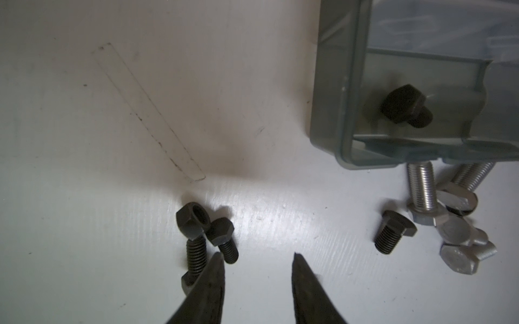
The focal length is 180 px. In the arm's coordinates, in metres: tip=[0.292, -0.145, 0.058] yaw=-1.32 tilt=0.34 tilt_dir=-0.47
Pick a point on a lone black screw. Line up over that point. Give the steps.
Lone black screw: at (392, 232)
Where the gripper would land: (245, 219)
Gap right in the picture ≈ 0.120 m
Gap up in the picture ≈ -0.017 m
Picture right, in the arm's axes = (cos(yaw), sin(yaw)) = (cos(-1.32), sin(-1.32)) = (0.248, -0.969)
Picture up, in the arm's axes = (-sin(yaw), cos(yaw)) = (0.969, 0.248)
Move = gap right × picture right + gap up × picture up = 0.120 × (0.248, -0.969) + (-0.017) × (0.969, 0.248) = (0.013, -0.120) m
Target = tip + move = (0.292, -0.145) + (0.013, -0.120) = (0.305, -0.265) m
Distance to move = √(0.013² + (-0.120)²) = 0.121 m
Lined up before the move (within 0.02 m)? 0.121 ≥ 0.02, so no
